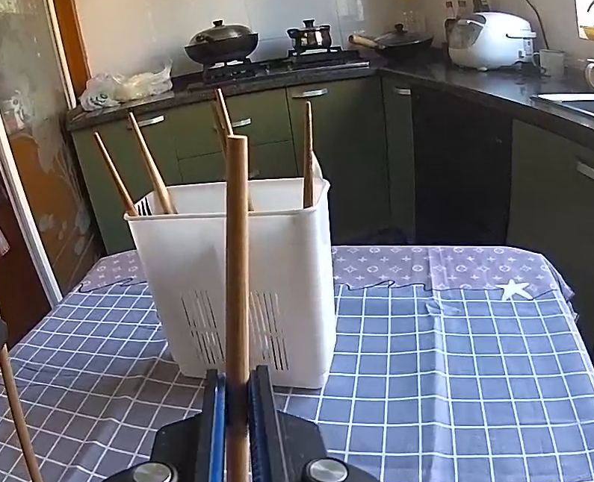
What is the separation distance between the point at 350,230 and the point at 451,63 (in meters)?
0.861

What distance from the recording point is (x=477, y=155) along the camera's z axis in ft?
3.921

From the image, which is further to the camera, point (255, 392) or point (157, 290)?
point (157, 290)

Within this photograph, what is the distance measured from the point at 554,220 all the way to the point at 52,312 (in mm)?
971

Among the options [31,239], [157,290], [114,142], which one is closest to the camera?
[157,290]

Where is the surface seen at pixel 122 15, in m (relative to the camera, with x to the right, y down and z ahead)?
(-0.806, -1.122, 1.937)

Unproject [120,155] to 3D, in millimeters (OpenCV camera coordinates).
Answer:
(-692, -351, 1721)

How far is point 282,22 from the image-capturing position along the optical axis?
2.100 m

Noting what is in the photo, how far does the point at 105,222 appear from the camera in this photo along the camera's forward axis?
1829 mm

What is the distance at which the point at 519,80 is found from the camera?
48.78 inches

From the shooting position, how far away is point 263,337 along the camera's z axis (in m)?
0.339

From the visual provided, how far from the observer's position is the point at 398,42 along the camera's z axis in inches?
71.76

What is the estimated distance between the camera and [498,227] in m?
1.171

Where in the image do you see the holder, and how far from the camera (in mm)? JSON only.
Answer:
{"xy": [191, 267], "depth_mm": 321}

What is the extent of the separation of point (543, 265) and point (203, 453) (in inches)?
19.75

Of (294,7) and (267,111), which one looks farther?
(294,7)

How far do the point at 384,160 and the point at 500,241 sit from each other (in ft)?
2.798

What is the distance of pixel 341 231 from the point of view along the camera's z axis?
6.750ft
